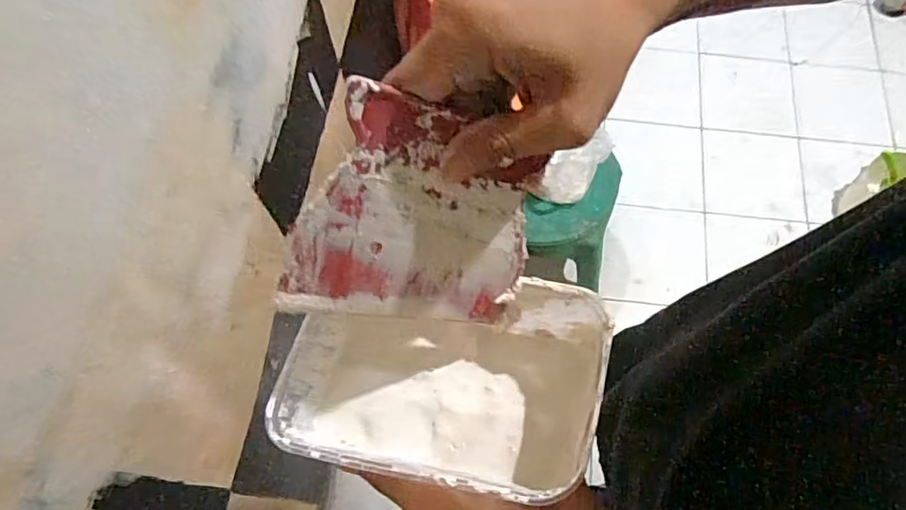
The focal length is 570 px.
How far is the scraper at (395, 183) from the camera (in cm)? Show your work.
Endpoints: (373, 79), (288, 310)
True size ~ 11.9 cm
Size in pixels = sqrt((373 - 288)**2 + (310 - 79)**2) = 246 px
Depth = focal length * true size / size in pixels = 570 * 11.9 / 246 = 27.6 cm
